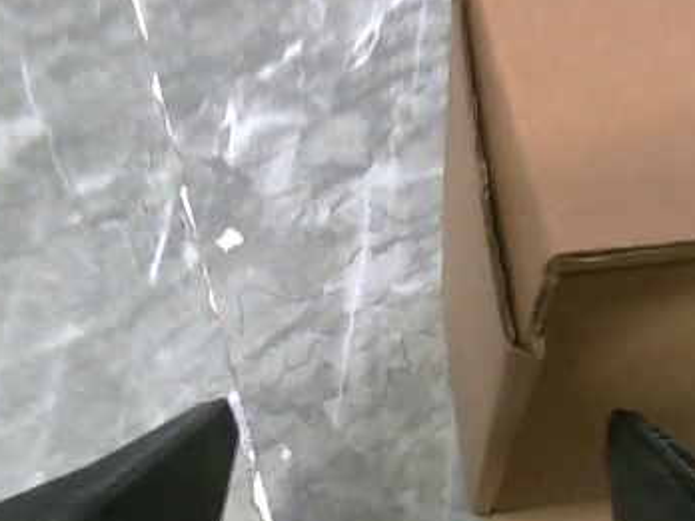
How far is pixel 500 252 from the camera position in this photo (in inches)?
3.83

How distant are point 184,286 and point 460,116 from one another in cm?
11.5

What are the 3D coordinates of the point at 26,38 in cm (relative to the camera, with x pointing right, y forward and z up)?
(-9.5, 25.4, 6.6)

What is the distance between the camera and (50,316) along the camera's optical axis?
0.211m

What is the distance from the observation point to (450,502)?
0.180 meters

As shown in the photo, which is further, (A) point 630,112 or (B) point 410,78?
(B) point 410,78

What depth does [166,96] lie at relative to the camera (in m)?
0.241

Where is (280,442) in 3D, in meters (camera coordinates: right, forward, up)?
(-0.016, 0.191, -0.044)

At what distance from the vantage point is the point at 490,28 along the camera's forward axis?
4.31 inches

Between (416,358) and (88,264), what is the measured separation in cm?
9.1

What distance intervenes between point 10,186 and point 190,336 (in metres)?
0.070

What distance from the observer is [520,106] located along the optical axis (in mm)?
98

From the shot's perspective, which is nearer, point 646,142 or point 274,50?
point 646,142

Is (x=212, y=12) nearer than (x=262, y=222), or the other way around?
(x=262, y=222)

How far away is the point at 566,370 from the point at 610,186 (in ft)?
0.373

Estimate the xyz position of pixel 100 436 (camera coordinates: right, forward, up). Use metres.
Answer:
(-0.059, 0.196, -0.043)

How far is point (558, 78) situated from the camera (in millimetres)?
101

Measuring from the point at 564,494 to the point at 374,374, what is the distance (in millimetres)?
55

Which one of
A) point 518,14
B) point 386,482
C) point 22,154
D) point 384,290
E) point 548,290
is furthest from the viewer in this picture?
point 22,154

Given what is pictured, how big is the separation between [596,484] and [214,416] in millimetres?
94

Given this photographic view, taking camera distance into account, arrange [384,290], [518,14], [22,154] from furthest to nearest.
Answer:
[22,154] > [384,290] > [518,14]

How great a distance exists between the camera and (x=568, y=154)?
9.1 centimetres

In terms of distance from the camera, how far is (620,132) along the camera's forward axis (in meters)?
0.093
